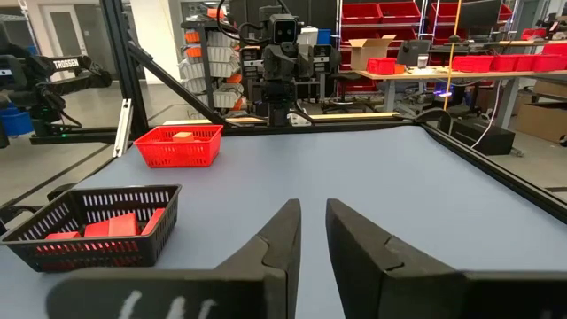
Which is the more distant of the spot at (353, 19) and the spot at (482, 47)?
spot at (353, 19)
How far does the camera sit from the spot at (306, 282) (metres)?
0.290
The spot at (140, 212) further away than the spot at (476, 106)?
no
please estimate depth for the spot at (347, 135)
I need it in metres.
0.723
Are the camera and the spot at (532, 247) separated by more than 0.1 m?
yes
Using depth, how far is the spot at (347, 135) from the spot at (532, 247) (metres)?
0.448
